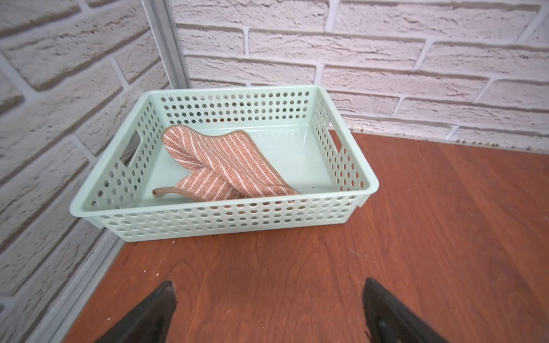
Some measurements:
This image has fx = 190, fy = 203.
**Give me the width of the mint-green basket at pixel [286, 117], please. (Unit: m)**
~0.335 m.

